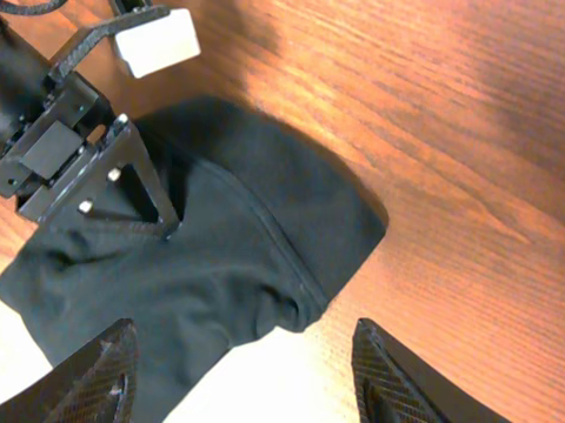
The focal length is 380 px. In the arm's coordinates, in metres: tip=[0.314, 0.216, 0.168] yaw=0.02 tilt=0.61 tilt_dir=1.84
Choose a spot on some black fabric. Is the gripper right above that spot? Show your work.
Black fabric: at (279, 234)
Going straight down, the gripper lands at: (287, 300)
Error right in the image ≈ -0.004 m
Error up in the image ≈ 0.045 m
Image right, in the arm's axes = (cos(yaw), sin(yaw)) = (cos(0.02), sin(0.02)) = (1.000, 0.020)
Image up, in the arm's axes = (-sin(yaw), cos(yaw)) = (-0.020, 1.000)
Move = error right × image right + error up × image up = -0.004 × (1.000, 0.020) + 0.045 × (-0.020, 1.000) = (-0.005, 0.045) m
New position = tip + move = (0.314, 0.216) + (-0.005, 0.045) = (0.309, 0.261) m
Length of the move = √((-0.005)² + 0.045²) = 0.045 m
Lined up (within 0.02 m)? 0.045 ≥ 0.02, so no
